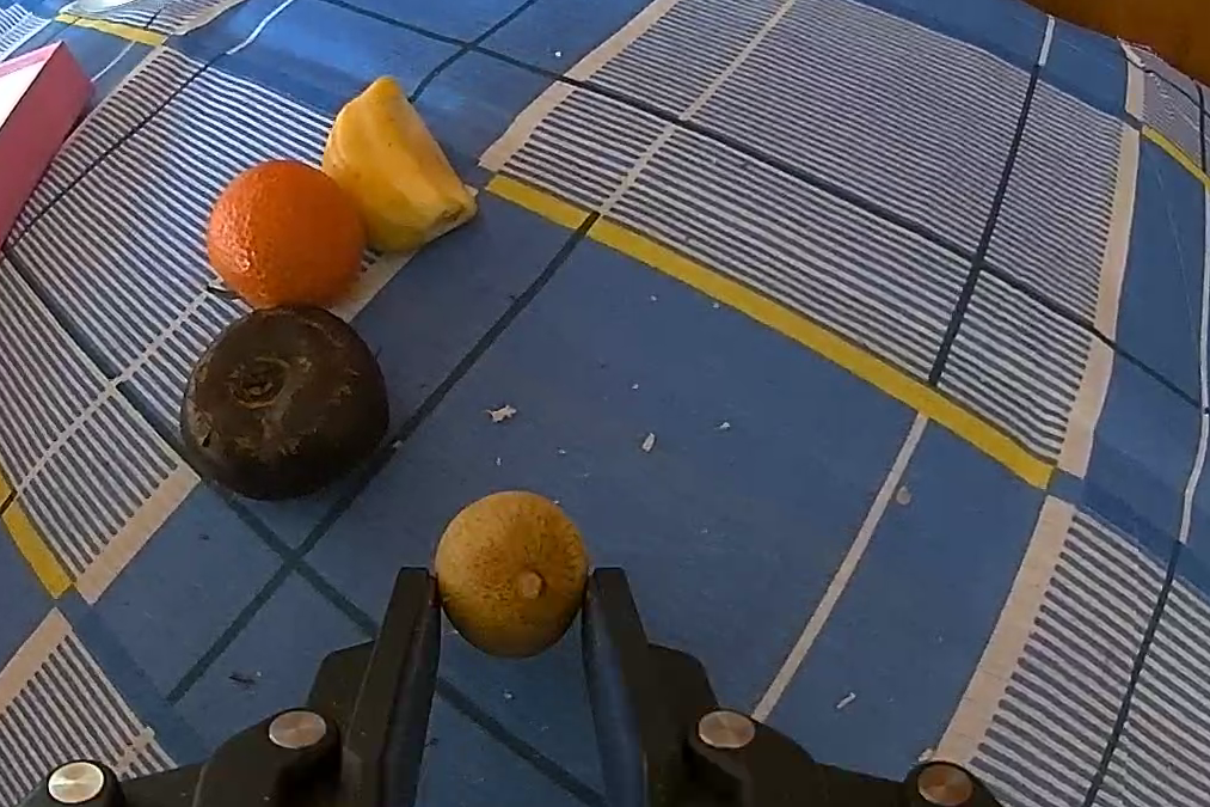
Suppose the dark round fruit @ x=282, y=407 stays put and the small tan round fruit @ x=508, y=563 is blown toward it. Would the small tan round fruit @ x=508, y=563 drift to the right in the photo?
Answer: no
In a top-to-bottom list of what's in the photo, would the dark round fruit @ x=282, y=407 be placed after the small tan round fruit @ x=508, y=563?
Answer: no
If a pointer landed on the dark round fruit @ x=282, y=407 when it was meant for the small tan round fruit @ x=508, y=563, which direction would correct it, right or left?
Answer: right
